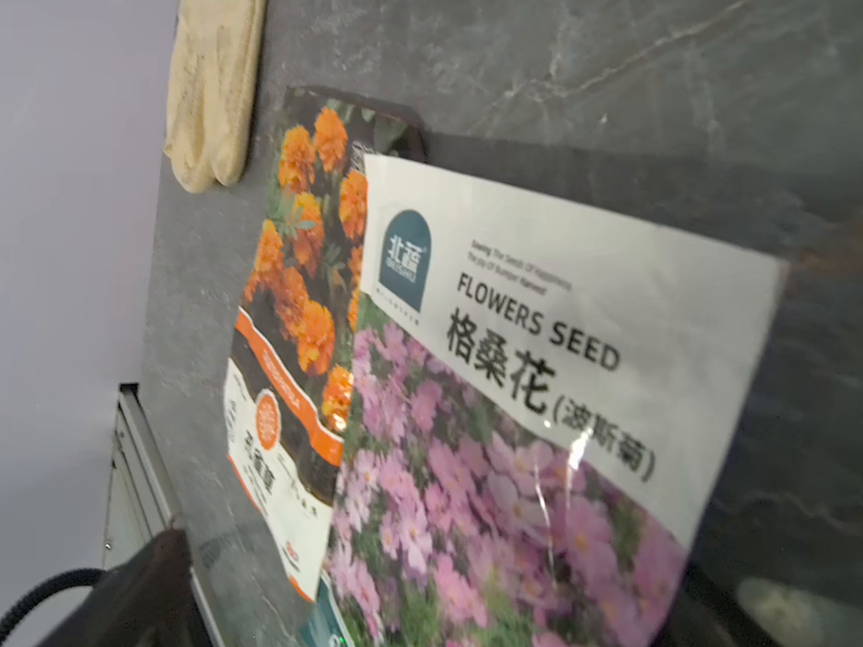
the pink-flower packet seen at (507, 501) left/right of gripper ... Right.
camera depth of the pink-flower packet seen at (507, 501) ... 0.12 metres.
